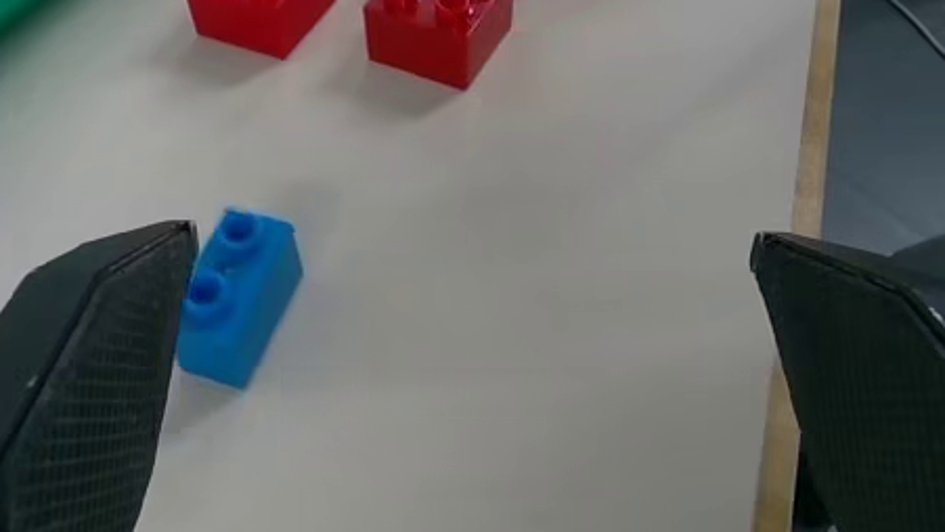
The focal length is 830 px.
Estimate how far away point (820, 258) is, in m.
0.090
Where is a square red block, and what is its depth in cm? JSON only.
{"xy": [441, 11], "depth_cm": 22.1}
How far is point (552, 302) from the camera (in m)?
0.184
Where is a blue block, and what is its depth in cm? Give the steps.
Position in the image: (250, 271)
Edges: (203, 376), (271, 218)
Span in the image = √((271 - 203)² + (376 - 218)²) = 172 px
Physical span ≈ 3.6 cm
Depth = focal length × physical span / span in the image = 830 × 3.6 / 172 = 17.4 cm
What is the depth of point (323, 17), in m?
0.258
